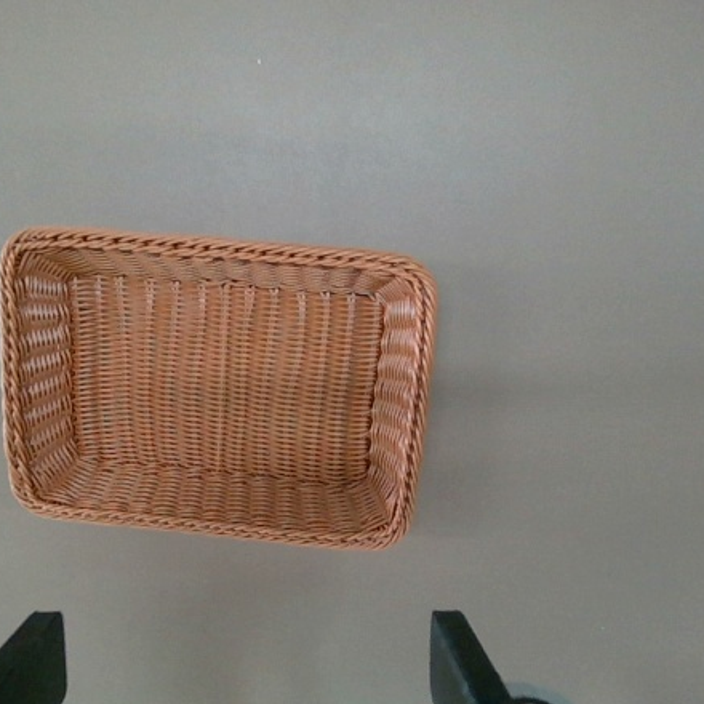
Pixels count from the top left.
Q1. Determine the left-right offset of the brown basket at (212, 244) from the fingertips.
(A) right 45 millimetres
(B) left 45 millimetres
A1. (B) left 45 millimetres

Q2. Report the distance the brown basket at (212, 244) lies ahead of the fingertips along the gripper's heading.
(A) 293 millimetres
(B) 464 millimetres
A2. (A) 293 millimetres

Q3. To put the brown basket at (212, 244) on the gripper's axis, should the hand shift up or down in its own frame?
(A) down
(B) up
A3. (B) up

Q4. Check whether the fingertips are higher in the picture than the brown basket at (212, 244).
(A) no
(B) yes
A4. (A) no

